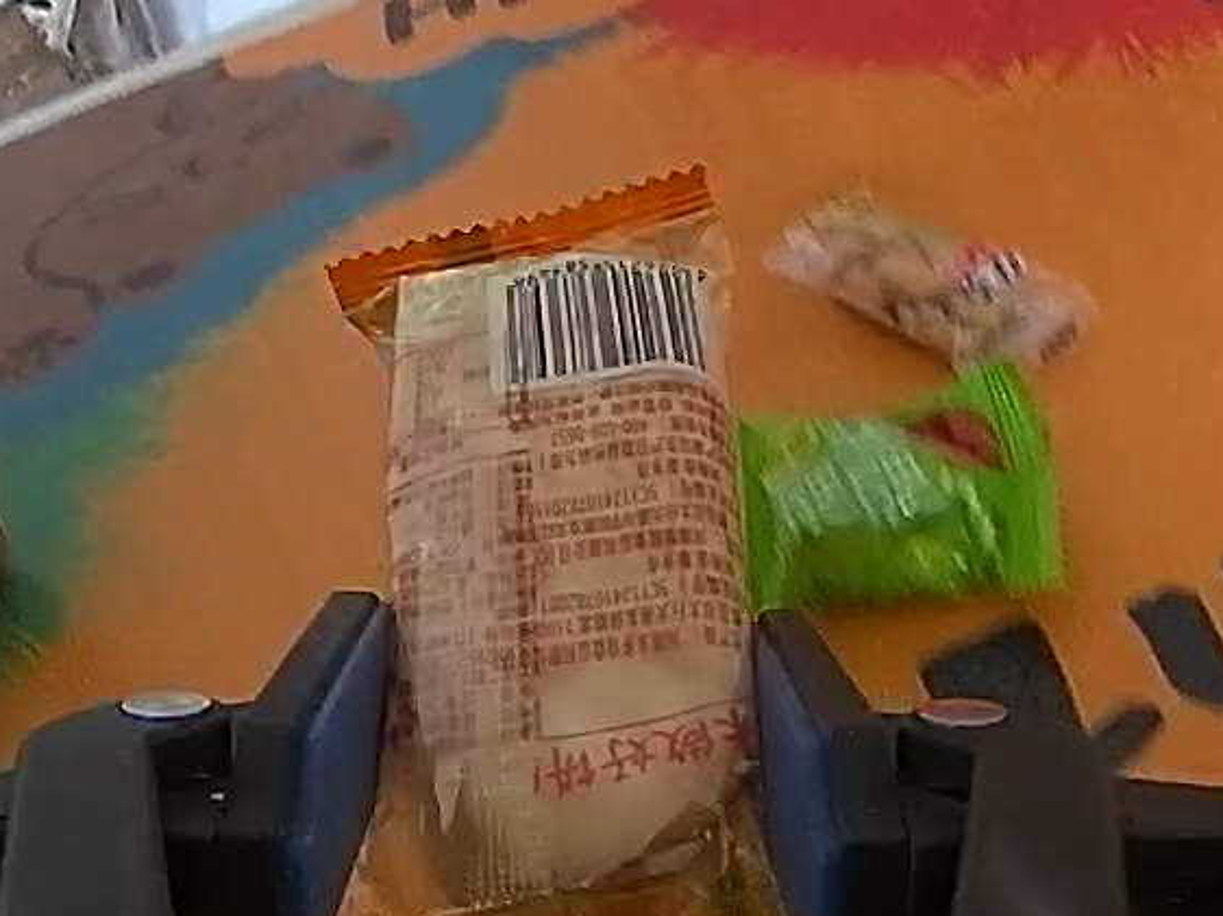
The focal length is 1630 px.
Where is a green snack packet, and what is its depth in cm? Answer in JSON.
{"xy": [932, 501], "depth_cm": 25.2}
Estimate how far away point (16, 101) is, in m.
1.734
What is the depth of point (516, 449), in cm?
14.9
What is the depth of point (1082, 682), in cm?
24.0
